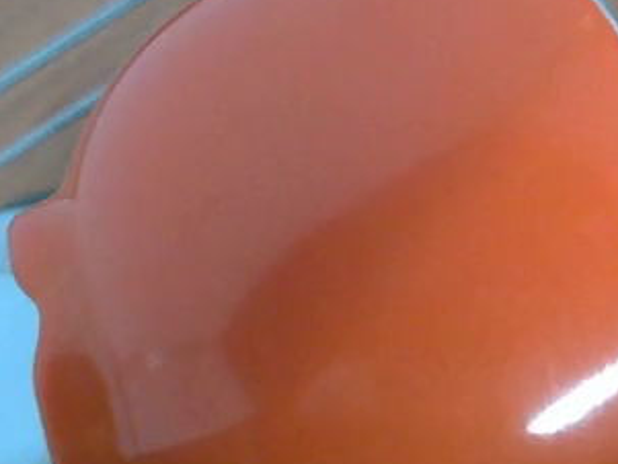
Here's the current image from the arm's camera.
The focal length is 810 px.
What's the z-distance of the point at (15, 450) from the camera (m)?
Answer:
0.209 m
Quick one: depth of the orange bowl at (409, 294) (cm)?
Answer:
6.9 cm
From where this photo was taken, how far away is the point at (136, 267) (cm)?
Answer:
8.0 cm
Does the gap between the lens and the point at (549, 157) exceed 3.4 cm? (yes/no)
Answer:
yes
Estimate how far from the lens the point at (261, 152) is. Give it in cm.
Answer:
7.8 cm
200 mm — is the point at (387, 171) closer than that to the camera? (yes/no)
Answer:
yes
